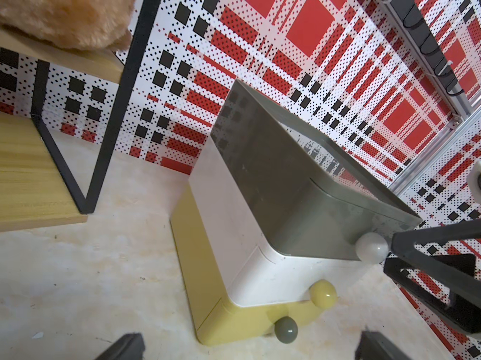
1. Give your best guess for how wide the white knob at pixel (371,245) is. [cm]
About 2.8 centimetres.
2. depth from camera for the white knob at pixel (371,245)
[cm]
About 21.9 centimetres.
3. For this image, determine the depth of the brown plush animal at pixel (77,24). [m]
About 0.146 metres.
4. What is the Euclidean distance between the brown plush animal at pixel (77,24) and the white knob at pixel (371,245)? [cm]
About 26.6 centimetres.
